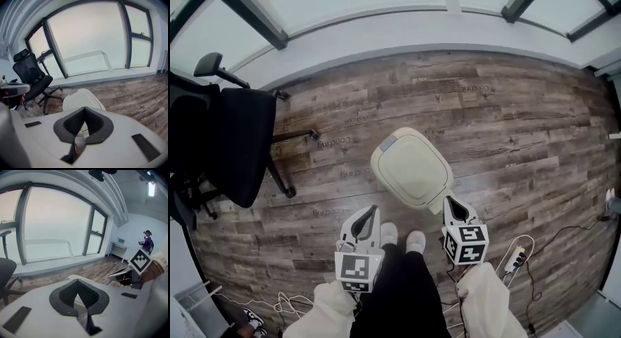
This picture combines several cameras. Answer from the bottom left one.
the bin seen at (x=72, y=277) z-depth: 358 mm.
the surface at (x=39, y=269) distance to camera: 647 mm.
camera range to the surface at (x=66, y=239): 1152 mm.
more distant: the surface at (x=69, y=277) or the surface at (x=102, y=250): The surface at (x=102, y=250).
